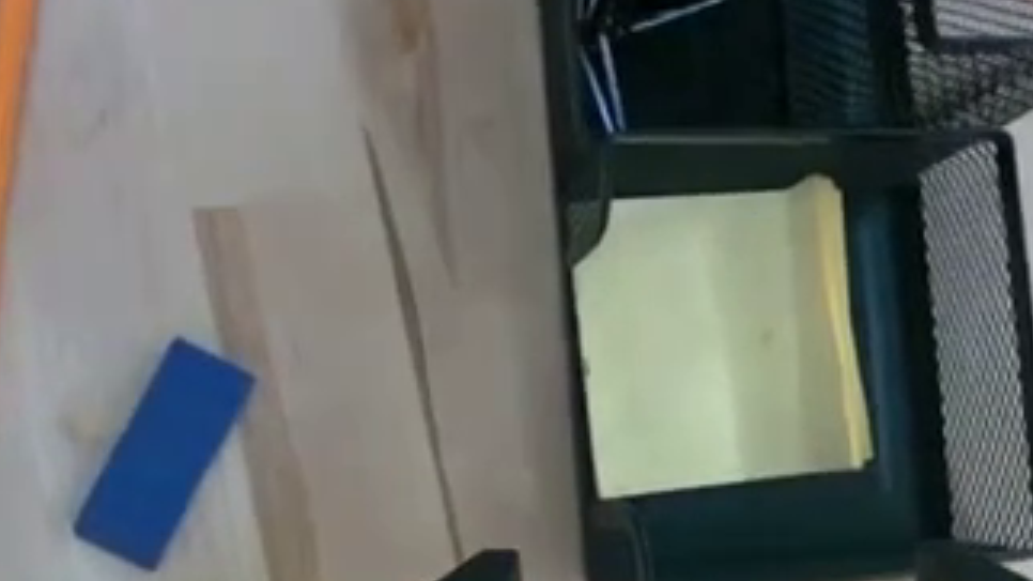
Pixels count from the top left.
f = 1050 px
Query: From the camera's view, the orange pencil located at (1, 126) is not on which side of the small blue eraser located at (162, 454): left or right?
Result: right
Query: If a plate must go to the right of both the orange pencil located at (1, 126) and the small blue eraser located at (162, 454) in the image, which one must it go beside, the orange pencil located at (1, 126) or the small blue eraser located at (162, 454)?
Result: the small blue eraser
